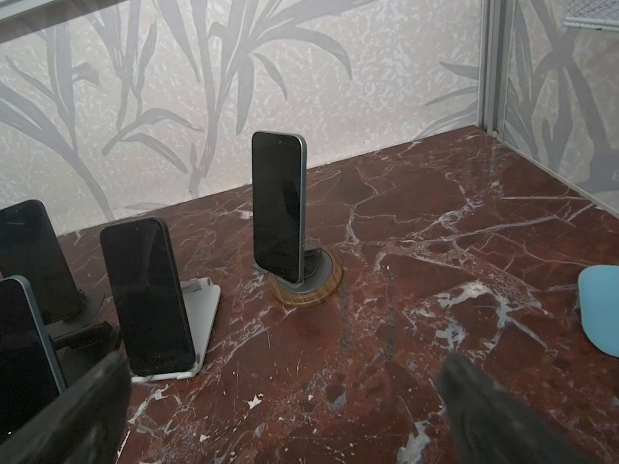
Query: If a crop mistakenly cut the phone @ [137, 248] out of the photo, which half was kept, right or left?
1. right
2. left
Result: 1
Query: If the gripper is at the image centre, which way, left or right, must it move in the image to get away from the phone?
1. right
2. left
Result: 1
